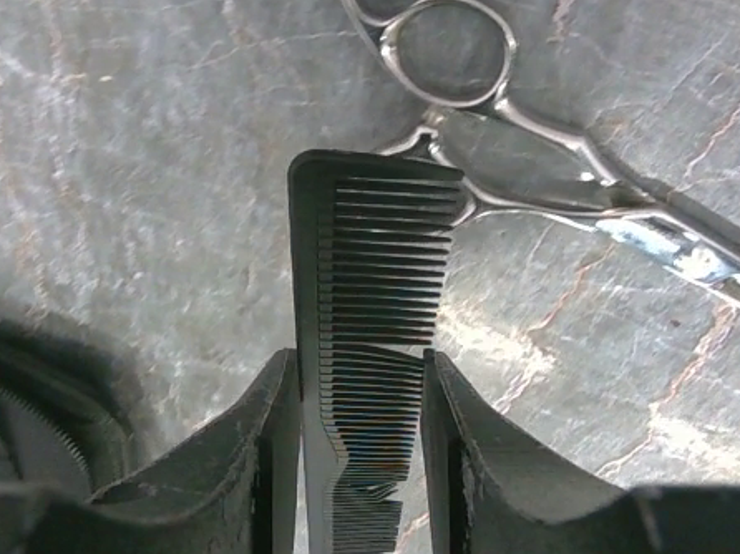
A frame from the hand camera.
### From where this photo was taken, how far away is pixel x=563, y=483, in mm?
75 millimeters

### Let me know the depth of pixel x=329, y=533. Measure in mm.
191 millimeters

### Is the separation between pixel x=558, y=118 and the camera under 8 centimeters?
no

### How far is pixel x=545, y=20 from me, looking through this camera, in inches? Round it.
5 inches

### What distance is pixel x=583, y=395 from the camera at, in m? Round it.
0.18 meters

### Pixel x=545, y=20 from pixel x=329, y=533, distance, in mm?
149 millimeters

